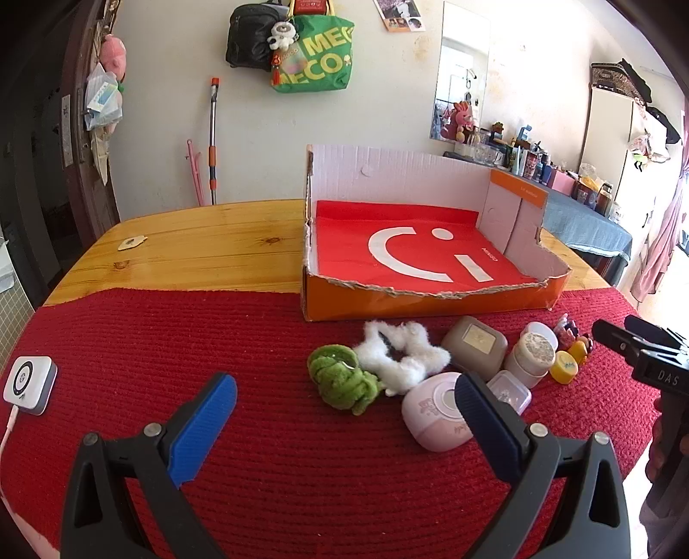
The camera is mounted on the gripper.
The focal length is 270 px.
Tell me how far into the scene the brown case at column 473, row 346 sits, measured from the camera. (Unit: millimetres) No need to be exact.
In this image, the depth of the brown case at column 473, row 346 is roughly 169 mm.
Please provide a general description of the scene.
The photo shows an indoor room in which a wooden table is partly covered by a ribbed cloth. An open cardboard box stands on the table, with a group of small items in front of it and gripper jaws in the foreground. Bags hang on the wall behind, and a mirror and a cluttered surface are visible towards the right.
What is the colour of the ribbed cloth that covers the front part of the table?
The ribbed cloth is red.
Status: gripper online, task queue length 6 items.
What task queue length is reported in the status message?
6 items
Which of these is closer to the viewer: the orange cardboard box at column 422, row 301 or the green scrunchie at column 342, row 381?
When the orange cardboard box at column 422, row 301 and the green scrunchie at column 342, row 381 are compared by distance to the camera, the closer is the green scrunchie.
